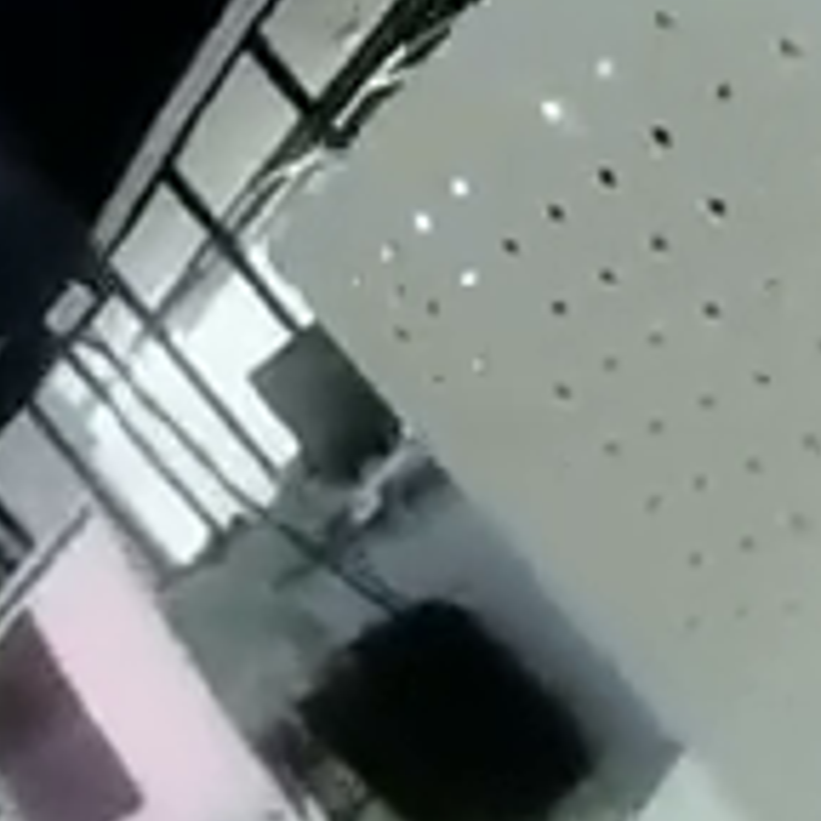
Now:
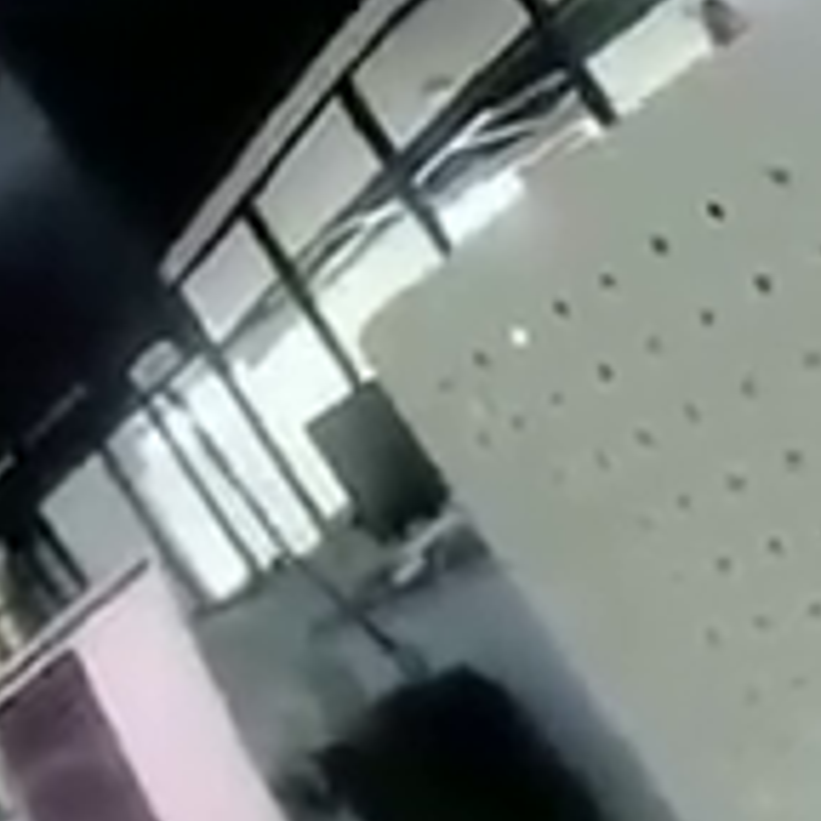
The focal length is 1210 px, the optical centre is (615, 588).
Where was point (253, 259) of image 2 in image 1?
[180, 222]
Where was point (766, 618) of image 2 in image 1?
[705, 483]
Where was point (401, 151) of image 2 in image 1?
[318, 97]
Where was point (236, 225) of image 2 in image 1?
[159, 189]
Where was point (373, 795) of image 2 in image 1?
[355, 740]
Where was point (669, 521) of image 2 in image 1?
[596, 395]
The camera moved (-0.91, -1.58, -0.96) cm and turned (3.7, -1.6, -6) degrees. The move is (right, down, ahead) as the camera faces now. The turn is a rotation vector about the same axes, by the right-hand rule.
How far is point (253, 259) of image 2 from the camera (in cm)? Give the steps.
Same point in image 1: (180, 222)
Lens distortion: too large to triangulate
Estimated depth ≈ 553.0 cm
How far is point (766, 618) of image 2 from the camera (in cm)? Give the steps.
Same point in image 1: (705, 483)
Lens distortion: small
With the camera's turn undone = (705, 483) rotated by (-3.7, 1.6, 6) degrees = (745, 573)
Shift in y = 573 - 618 = -45 px
Pixels from centre = 573 - 588 = -15 px
Depth = (focal length · move down - pixels from centre · move ahead) / shift = (1210 · (-1.58) - (-15) · (-0.96)) / (-45) = (-1911.8 - 14.4) / (-45) = -1926.2 / (-45) = 42.8 cm
